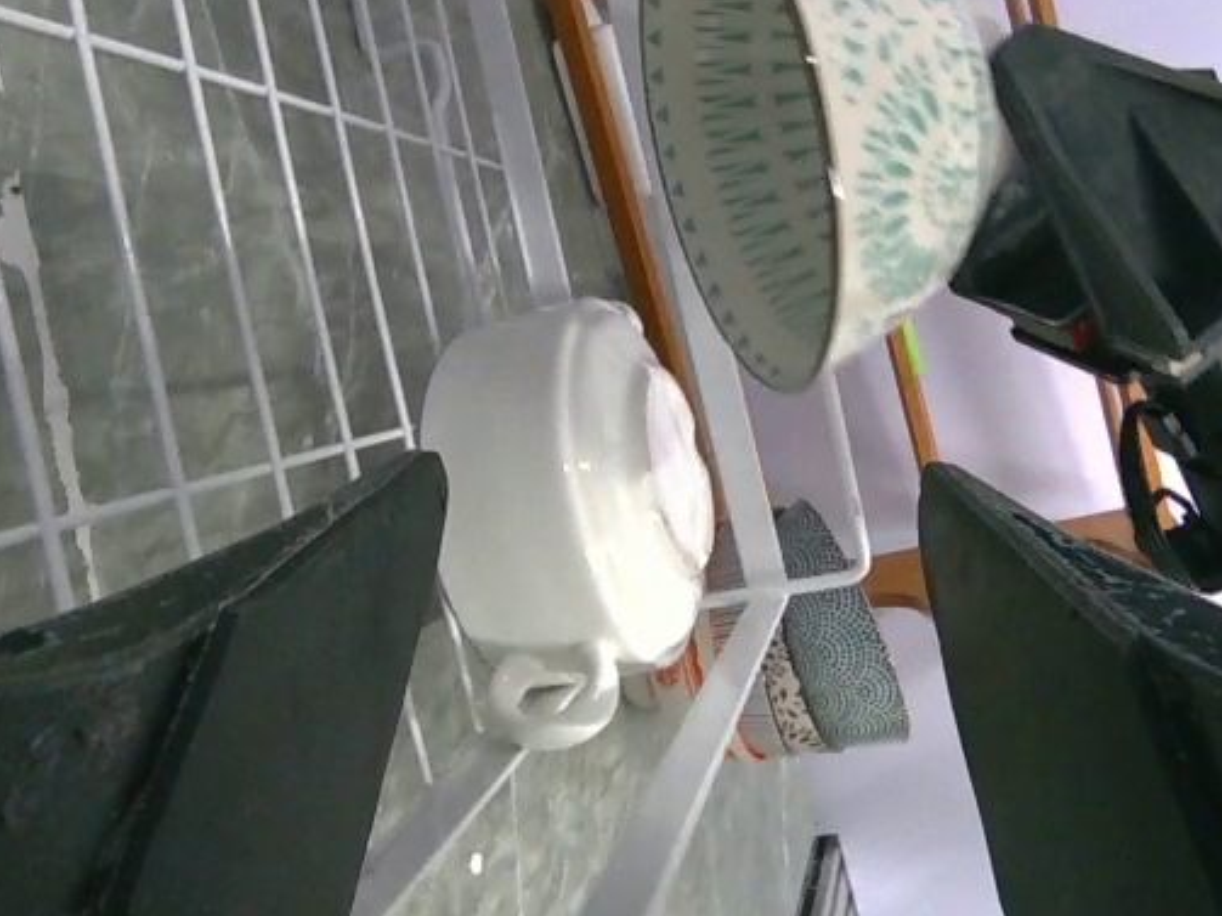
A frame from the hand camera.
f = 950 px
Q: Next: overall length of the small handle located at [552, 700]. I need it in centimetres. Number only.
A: 3.3
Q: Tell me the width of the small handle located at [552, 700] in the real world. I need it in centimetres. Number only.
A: 2.2
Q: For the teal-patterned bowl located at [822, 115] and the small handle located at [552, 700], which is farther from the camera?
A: small handle
